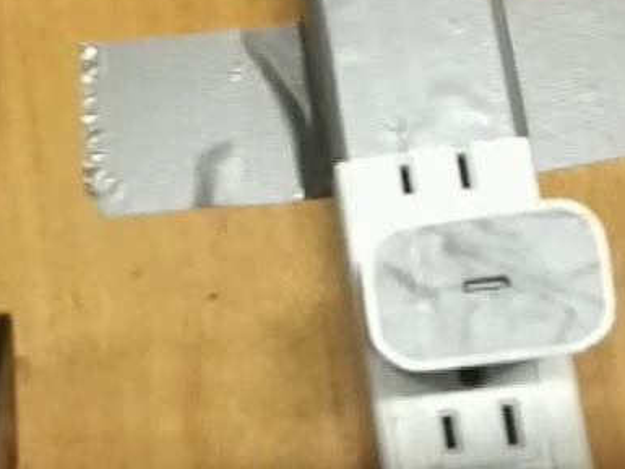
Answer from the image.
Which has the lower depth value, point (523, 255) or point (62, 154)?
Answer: point (523, 255)
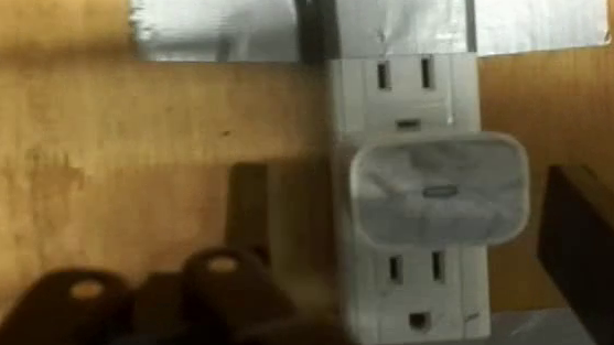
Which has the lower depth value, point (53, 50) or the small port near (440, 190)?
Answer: the small port near (440, 190)
